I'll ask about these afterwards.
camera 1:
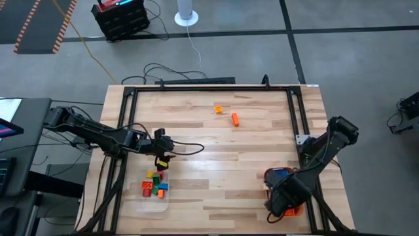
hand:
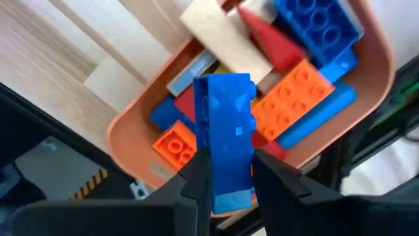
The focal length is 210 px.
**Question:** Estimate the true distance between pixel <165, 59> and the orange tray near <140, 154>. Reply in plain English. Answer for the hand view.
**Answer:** It comes to 9.5 centimetres.

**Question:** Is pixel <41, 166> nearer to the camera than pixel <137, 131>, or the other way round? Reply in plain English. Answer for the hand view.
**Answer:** Pixel <137, 131> is closest.

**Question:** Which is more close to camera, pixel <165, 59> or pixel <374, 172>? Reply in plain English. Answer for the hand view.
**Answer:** pixel <165, 59>

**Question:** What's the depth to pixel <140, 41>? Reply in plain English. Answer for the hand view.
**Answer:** About 20.4 centimetres from the camera.

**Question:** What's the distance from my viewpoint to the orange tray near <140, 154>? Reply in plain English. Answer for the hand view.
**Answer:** Estimated at 19.1 centimetres.

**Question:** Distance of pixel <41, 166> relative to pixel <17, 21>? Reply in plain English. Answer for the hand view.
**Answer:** Close to 15.9 centimetres.

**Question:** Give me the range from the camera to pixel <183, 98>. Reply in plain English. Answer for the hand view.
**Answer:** Estimated at 19.9 centimetres.

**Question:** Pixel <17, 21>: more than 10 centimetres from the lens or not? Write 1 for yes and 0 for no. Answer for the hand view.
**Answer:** 1

